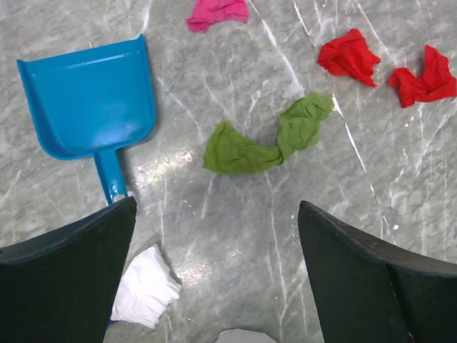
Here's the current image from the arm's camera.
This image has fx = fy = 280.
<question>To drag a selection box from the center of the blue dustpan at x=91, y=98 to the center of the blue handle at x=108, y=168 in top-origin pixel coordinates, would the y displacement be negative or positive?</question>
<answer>positive</answer>
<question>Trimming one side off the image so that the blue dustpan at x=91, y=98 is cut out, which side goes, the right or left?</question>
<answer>left</answer>
